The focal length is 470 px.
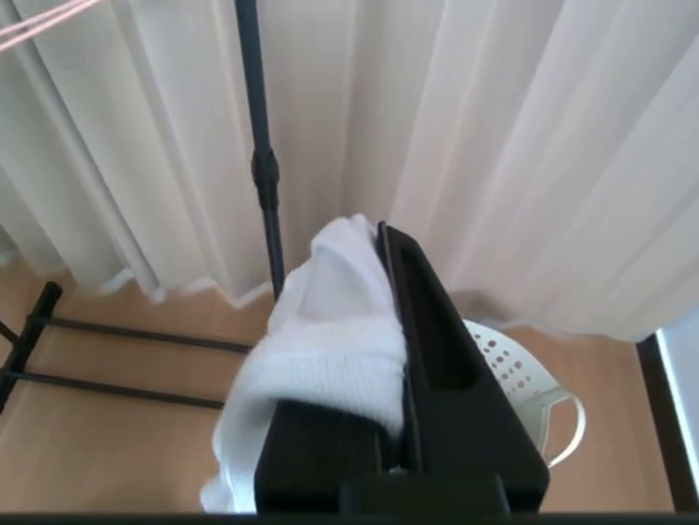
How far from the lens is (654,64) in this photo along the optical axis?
2.276 ft

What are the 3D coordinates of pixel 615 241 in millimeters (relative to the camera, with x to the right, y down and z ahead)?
(580, -46, 1046)

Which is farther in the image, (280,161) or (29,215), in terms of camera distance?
(29,215)

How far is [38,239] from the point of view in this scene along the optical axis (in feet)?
4.203

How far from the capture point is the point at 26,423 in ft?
3.861

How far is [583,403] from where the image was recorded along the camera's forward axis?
132.0cm

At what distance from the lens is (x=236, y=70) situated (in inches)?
32.42

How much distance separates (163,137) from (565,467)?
1.237 metres

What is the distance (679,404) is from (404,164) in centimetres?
98.6

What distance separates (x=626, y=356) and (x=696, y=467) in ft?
1.116

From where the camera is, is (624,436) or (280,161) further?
(624,436)

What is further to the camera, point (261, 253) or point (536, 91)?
point (261, 253)

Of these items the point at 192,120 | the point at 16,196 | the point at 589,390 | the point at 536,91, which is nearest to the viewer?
the point at 536,91

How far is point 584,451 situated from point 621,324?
1.198 ft

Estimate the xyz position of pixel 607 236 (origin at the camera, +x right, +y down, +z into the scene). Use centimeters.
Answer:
(55.7, -5.5, 103.4)

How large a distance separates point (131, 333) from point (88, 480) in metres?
0.387

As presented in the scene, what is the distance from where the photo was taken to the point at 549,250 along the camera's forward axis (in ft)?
3.603

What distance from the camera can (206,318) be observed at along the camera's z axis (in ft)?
4.553

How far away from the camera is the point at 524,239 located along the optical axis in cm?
107.8

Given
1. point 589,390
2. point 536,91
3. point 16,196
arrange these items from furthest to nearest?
point 589,390, point 16,196, point 536,91

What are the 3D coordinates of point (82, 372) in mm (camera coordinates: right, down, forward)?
(-730, 301, 1264)

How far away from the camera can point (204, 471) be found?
114.6cm

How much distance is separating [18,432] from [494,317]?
4.340 ft
